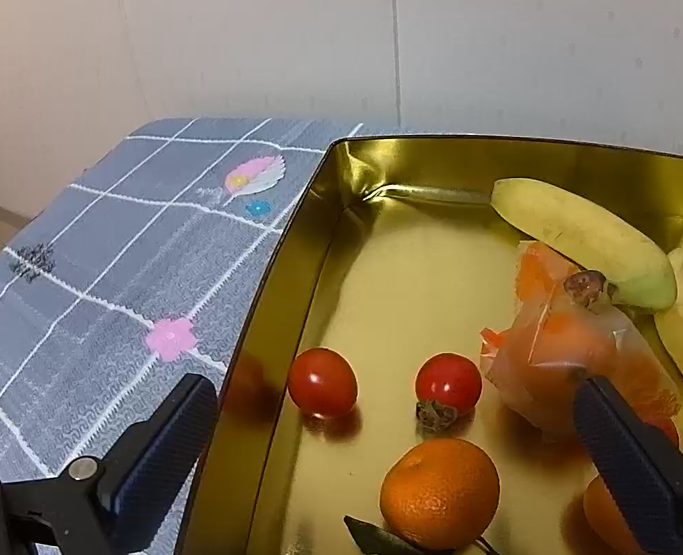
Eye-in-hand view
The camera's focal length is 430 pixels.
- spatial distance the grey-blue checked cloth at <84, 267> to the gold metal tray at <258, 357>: 20.9 cm.
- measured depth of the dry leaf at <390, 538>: 12.6 cm.
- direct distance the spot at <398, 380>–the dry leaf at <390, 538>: 8.1 cm.
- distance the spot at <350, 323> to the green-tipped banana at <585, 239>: 13.3 cm.
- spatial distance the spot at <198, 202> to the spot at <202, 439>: 25.2 cm.
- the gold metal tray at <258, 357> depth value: 16.9 cm.
